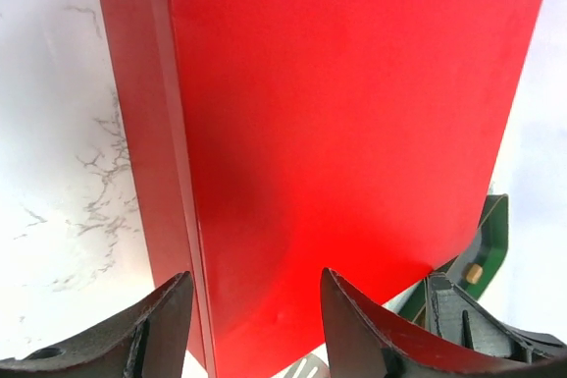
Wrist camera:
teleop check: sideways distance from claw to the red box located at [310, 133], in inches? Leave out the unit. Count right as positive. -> +0.9
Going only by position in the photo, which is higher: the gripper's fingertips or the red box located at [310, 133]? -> the red box located at [310, 133]
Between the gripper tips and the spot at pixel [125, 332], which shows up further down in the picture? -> the spot at pixel [125, 332]
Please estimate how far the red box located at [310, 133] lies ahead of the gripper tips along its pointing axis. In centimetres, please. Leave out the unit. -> 5.0
